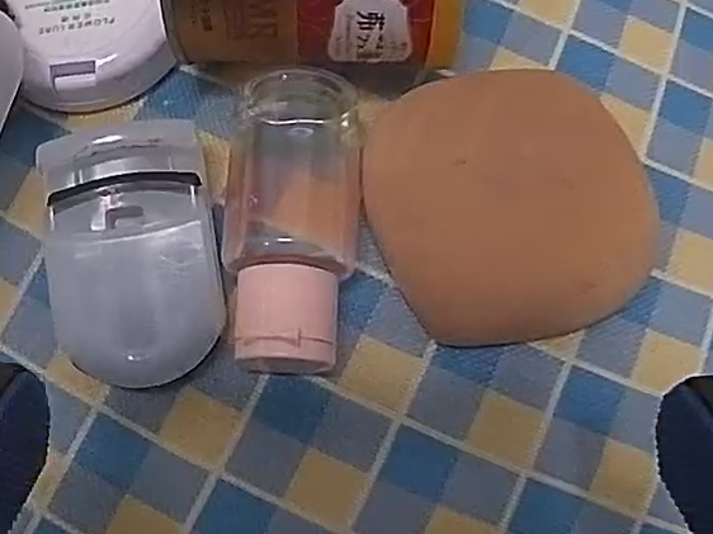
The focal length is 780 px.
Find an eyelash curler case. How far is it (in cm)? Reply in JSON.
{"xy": [130, 264], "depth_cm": 15.1}
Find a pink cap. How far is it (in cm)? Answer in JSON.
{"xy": [288, 319], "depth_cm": 14.3}
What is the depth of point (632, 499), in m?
0.146
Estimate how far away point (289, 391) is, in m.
0.157
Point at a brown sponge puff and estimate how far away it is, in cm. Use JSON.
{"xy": [513, 222], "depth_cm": 15.7}
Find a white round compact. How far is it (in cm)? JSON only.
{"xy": [88, 23], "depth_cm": 17.5}
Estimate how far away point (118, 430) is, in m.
0.152
